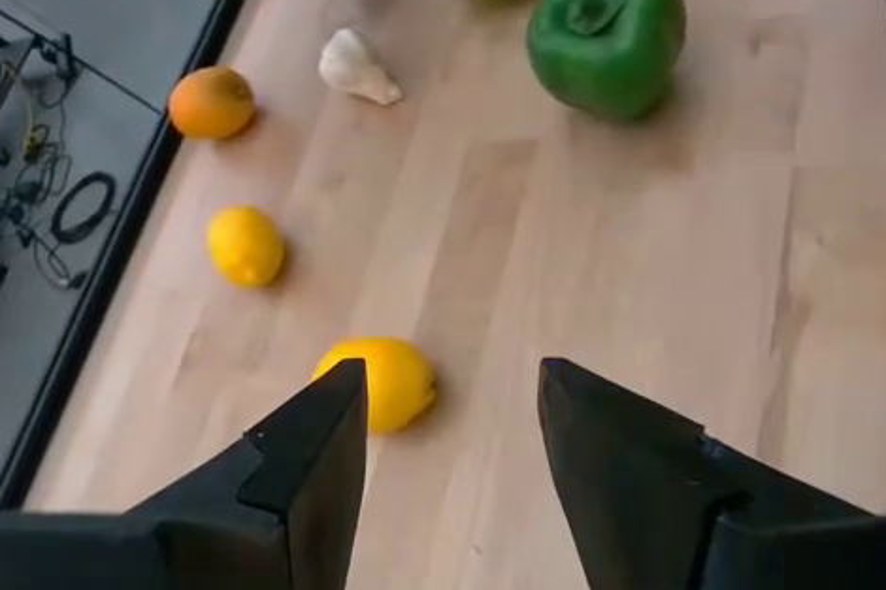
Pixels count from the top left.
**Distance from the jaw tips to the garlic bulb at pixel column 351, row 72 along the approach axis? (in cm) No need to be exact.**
38 cm

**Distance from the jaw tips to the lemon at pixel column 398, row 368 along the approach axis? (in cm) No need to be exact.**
20 cm

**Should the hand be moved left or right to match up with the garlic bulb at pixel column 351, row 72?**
left

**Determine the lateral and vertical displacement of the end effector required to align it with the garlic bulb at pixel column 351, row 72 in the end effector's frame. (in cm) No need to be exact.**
left by 5 cm, up by 5 cm

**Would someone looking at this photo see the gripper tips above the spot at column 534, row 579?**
yes

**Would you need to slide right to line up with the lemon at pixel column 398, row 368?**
no

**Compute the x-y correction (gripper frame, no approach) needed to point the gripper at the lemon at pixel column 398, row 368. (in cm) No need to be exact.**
left by 1 cm, down by 10 cm

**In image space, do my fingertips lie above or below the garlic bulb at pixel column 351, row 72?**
below

